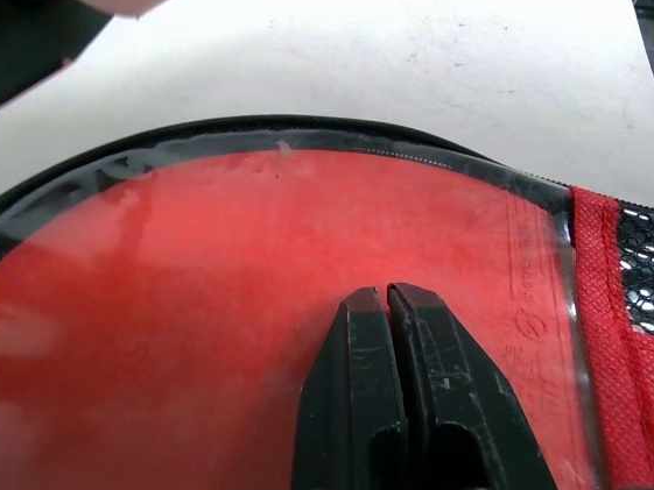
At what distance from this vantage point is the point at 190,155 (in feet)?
0.459

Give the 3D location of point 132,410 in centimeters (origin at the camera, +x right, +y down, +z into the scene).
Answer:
(-4.1, 3.5, 9.6)

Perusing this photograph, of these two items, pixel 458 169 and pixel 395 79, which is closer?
pixel 458 169

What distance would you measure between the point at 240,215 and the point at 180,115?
0.253 ft

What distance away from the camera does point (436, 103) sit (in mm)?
193

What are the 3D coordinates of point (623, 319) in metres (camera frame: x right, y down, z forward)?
(0.070, 0.018, 0.105)

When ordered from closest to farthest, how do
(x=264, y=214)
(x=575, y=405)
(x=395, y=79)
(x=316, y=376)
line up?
(x=316, y=376)
(x=575, y=405)
(x=264, y=214)
(x=395, y=79)

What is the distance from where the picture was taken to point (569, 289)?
11.1cm

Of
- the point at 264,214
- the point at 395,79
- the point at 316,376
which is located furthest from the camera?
the point at 395,79

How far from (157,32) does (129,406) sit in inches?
7.52

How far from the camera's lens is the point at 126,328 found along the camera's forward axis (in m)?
0.107

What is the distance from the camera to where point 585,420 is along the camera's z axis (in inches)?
3.64

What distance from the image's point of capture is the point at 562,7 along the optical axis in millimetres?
243

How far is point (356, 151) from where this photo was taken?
140 mm

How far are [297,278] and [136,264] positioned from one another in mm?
41

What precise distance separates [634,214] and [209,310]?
0.377 ft

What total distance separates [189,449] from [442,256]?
0.074m

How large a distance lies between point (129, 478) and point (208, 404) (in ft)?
0.064

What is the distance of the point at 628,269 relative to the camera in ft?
0.372

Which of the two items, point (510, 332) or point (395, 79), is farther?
point (395, 79)

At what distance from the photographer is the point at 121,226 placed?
12.3 centimetres

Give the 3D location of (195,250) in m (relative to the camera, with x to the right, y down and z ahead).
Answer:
(-0.034, 0.002, 0.119)

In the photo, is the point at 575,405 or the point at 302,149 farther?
the point at 302,149
